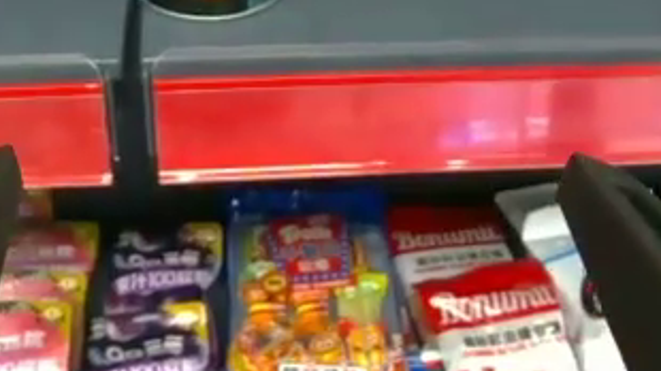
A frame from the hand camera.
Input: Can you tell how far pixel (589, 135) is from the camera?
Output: Approximately 11.2 in.
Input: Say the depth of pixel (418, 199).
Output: Approximately 30.4 in.
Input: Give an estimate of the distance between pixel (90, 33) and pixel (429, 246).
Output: Approximately 19.7 in.
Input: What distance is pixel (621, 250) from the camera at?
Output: Approximately 4.5 in.
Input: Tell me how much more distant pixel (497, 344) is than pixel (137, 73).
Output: Approximately 14.0 in.
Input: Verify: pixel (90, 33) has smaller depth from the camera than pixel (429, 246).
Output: Yes.
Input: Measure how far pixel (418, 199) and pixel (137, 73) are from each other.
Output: Approximately 21.0 in.
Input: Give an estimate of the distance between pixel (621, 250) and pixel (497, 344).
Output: Approximately 21.2 in.
